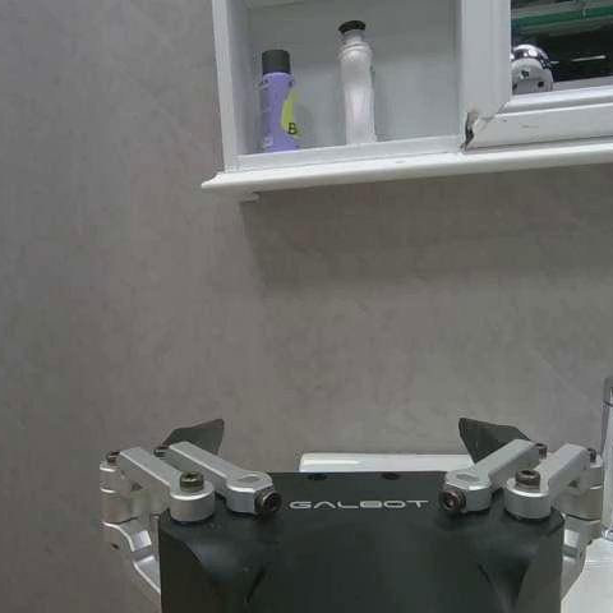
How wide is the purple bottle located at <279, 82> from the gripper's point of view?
40 mm
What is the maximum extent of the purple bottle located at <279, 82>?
117 mm
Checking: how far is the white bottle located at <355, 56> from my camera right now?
588 mm
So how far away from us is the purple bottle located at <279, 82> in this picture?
592 mm
